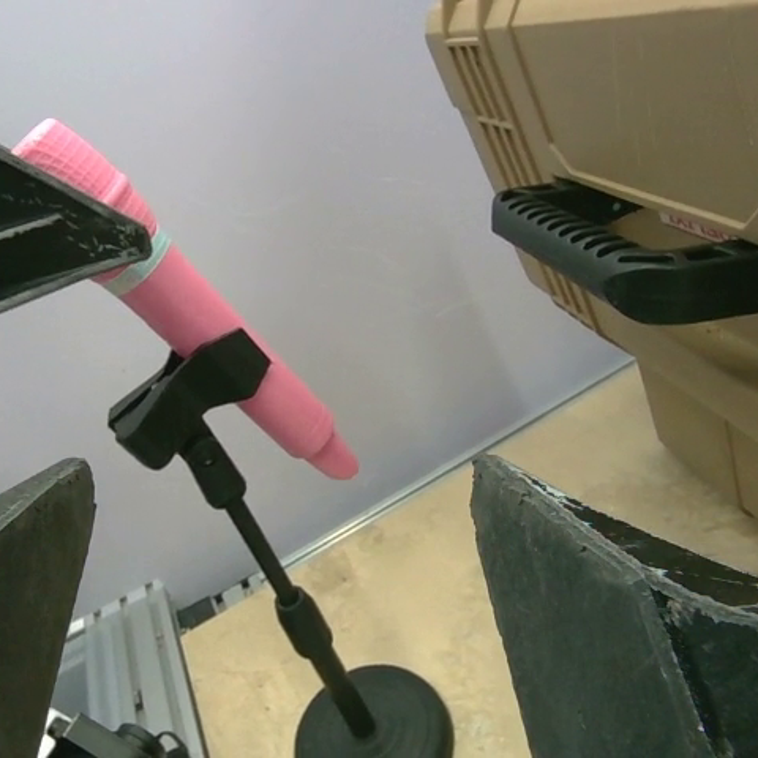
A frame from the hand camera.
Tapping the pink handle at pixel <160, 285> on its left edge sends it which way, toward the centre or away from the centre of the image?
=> toward the centre
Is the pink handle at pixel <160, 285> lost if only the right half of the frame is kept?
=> yes
